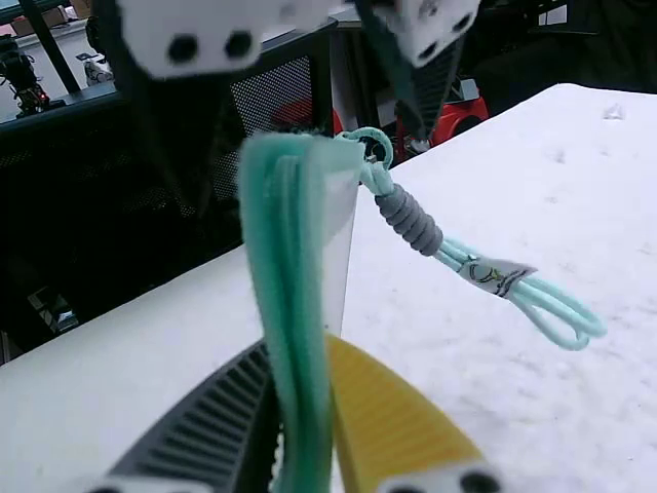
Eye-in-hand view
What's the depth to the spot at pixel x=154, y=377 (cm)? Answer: ~39.9 cm
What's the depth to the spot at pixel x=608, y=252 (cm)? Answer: ~38.0 cm
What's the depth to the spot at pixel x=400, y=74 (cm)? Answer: ~19.2 cm
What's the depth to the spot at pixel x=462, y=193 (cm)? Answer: ~51.6 cm
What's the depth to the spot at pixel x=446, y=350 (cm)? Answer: ~33.7 cm
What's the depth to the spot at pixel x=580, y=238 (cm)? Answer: ~40.2 cm
